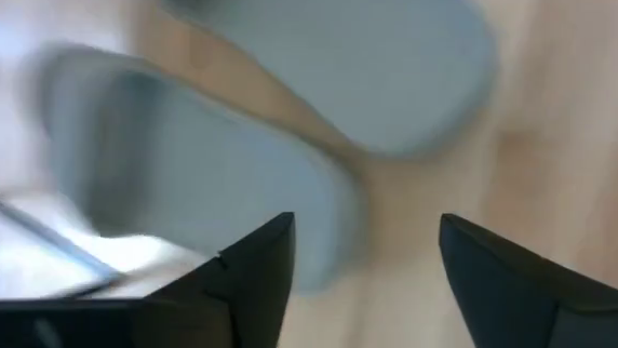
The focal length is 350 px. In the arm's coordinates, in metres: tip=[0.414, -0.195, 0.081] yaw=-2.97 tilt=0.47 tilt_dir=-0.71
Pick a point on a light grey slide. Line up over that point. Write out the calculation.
Light grey slide: at (176, 170)
Where the gripper would land: (401, 205)
Error right in the image: about -0.152 m
Error up in the image: about 0.019 m
Image right, in the arm's axes = (cos(yaw), sin(yaw)) = (cos(-2.97), sin(-2.97)) = (-0.985, -0.171)
Image up, in the arm's axes = (-sin(yaw), cos(yaw)) = (0.171, -0.985)
Move = error right * image right + error up * image up = -0.152 * (-0.985, -0.171) + 0.019 * (0.171, -0.985) = (0.153, 0.007) m
Goal = tip + move = (0.414, -0.195) + (0.153, 0.007) = (0.567, -0.188) m
Length of the move = sqrt(0.153^2 + 0.007^2) = 0.153 m
Lined up before moving (within 0.02 m)? 0.153 >= 0.02, so no
